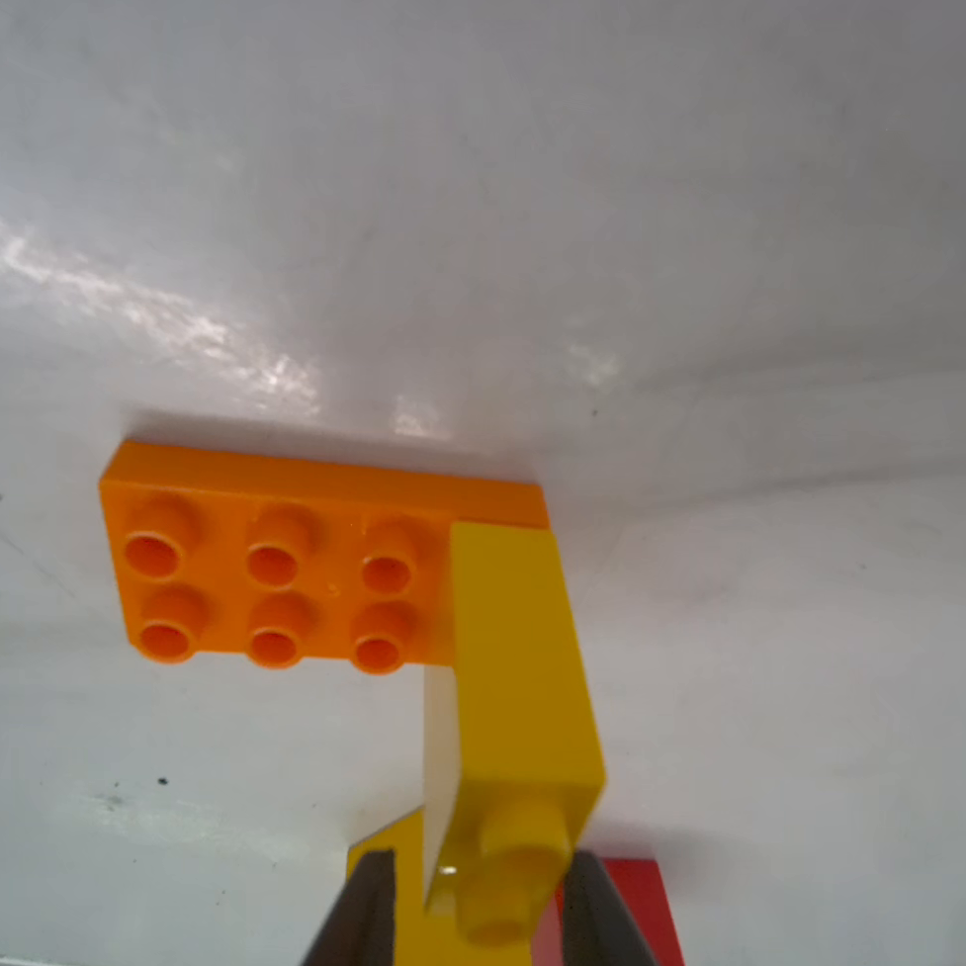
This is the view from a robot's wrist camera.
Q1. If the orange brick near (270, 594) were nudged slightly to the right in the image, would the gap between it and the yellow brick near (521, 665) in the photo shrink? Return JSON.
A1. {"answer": "yes"}

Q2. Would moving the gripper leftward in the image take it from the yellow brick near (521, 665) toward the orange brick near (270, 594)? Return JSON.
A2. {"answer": "yes"}

